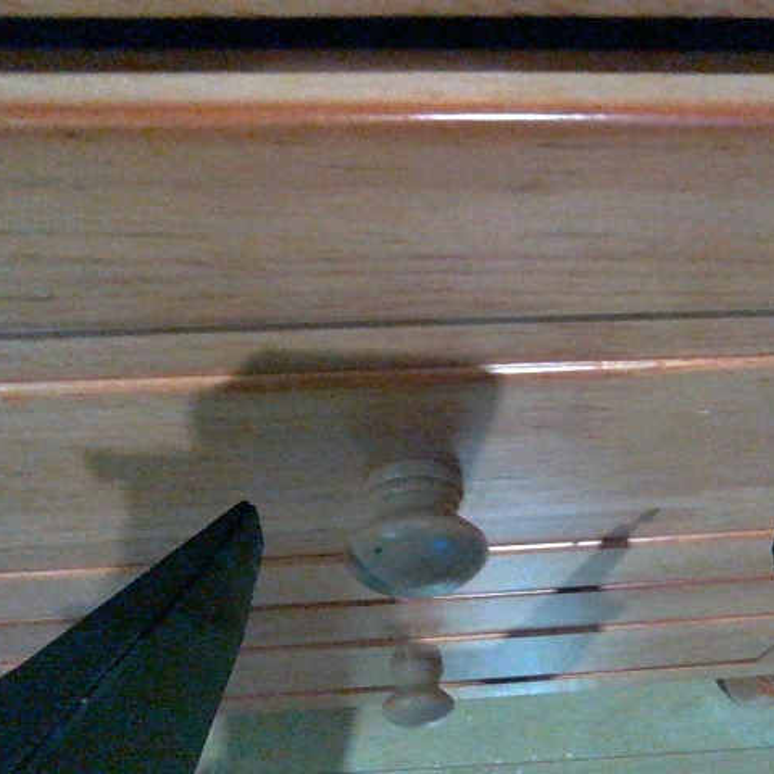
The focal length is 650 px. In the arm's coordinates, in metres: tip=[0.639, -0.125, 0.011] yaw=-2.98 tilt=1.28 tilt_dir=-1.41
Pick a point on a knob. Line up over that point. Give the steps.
Knob: pixel (418, 534)
Going straight down, the gripper lands at: (512, 542)
Gap right in the image ≈ -0.015 m
Gap up in the image ≈ -0.003 m
Image right, in the arm's axes = (cos(yaw), sin(yaw)) = (cos(-2.98), sin(-2.98)) = (-0.987, -0.161)
Image up, in the arm's axes = (-sin(yaw), cos(yaw)) = (0.161, -0.987)
Move = gap right × image right + gap up × image up = -0.015 × (-0.987, -0.161) + (-0.003) × (0.161, -0.987) = (0.014, 0.005) m
Goal = tip + move = (0.639, -0.125) + (0.014, 0.005) = (0.653, -0.120) m
Length of the move = √(0.014² + 0.005²) = 0.015 m
Lined up before moving (within 0.02 m)? 0.015 < 0.02, so yes
